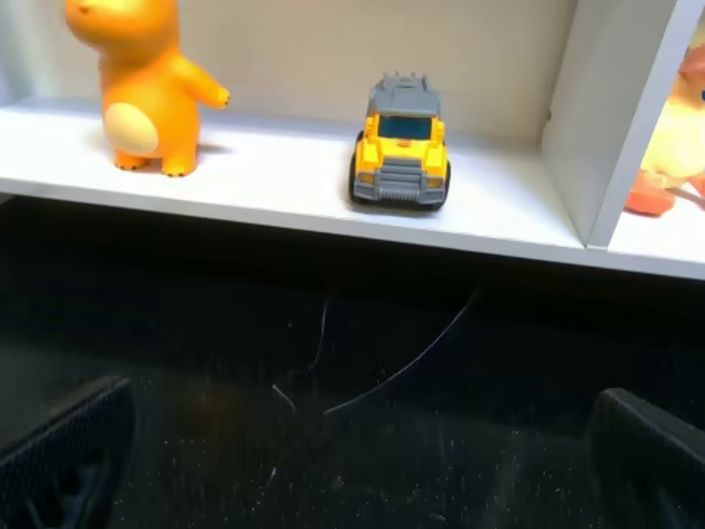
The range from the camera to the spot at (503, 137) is 45.2 centimeters.
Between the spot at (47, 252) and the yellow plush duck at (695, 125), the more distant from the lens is the spot at (47, 252).
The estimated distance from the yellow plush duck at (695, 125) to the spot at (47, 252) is 51.7 centimeters.
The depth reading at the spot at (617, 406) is 9.2 centimeters.
